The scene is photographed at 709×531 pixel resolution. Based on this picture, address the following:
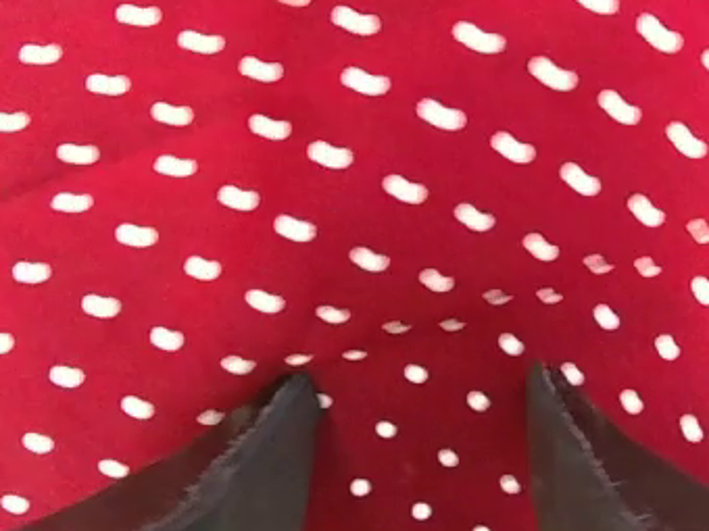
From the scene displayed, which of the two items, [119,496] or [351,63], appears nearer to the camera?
[119,496]

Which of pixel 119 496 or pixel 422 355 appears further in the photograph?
pixel 422 355

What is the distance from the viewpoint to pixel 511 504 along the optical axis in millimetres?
147

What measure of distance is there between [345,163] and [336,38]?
2.0cm

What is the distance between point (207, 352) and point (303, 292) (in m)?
0.020

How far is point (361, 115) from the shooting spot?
0.135 metres

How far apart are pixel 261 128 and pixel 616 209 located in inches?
2.38

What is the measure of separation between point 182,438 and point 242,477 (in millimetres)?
54

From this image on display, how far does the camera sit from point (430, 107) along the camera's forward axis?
0.134m

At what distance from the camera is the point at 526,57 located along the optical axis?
0.132 m

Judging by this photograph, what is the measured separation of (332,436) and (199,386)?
25 millimetres

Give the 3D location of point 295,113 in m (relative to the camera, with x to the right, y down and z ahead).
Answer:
(-0.009, -0.025, 0.136)

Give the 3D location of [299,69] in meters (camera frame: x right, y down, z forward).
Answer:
(-0.009, -0.032, 0.135)

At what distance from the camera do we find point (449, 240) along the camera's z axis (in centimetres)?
13.8

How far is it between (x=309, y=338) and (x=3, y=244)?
0.053 m

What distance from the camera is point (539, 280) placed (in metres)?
0.140

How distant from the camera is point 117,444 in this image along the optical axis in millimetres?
150

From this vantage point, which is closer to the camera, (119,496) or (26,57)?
(119,496)

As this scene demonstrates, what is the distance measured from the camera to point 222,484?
3.67 inches

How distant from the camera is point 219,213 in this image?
14.0 centimetres

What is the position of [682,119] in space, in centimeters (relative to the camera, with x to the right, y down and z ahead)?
(5.5, -2.4, 13.2)
